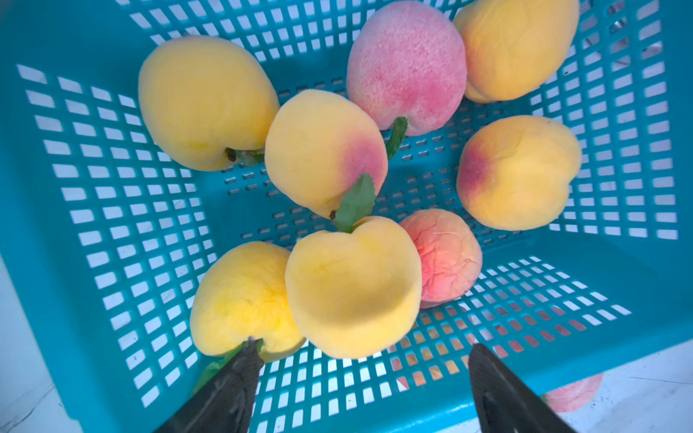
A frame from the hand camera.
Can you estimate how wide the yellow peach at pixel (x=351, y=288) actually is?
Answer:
~69 millimetres
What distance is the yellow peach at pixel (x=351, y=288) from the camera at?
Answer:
~111 millimetres
